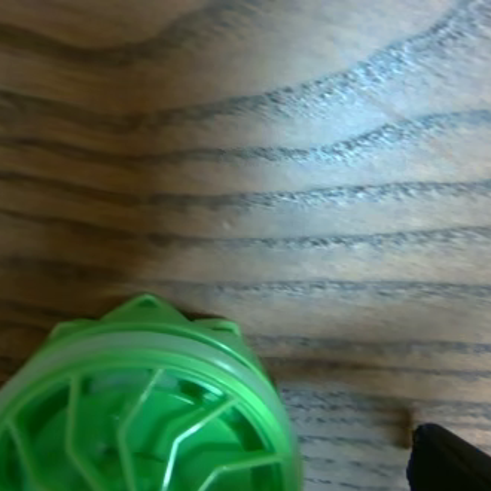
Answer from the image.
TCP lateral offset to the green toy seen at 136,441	Left: 11 millimeters
